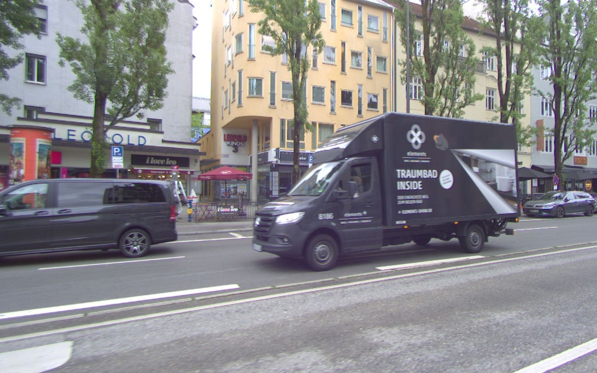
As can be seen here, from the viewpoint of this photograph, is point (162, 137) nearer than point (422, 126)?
No

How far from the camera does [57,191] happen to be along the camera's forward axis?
8639 millimetres

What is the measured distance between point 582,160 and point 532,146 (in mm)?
7532

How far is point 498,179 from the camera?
9.17 meters

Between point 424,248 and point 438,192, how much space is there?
1.63 metres

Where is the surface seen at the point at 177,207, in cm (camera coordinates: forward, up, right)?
(926, -53, -311)

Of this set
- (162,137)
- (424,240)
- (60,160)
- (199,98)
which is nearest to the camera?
(424,240)

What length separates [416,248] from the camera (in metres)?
9.15

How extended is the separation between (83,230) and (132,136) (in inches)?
708

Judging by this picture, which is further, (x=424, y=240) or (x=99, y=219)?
(x=424, y=240)

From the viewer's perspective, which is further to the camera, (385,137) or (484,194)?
(484,194)

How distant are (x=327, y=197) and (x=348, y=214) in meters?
0.51

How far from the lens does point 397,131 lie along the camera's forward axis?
307 inches

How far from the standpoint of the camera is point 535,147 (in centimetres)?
3700

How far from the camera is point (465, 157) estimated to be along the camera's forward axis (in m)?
8.62

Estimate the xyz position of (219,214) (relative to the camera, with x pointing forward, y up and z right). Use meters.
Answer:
(18.13, -1.36, -3.94)

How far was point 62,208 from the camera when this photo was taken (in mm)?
8192

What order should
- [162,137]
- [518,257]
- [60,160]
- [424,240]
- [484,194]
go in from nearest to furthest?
1. [518,257]
2. [484,194]
3. [424,240]
4. [60,160]
5. [162,137]

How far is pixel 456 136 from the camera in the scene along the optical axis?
8491 mm

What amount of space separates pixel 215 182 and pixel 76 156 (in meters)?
10.9

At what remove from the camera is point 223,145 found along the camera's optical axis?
2987cm

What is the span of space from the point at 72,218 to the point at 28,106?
2086 centimetres

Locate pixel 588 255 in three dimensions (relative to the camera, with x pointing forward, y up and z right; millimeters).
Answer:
(7310, -1361, 6008)
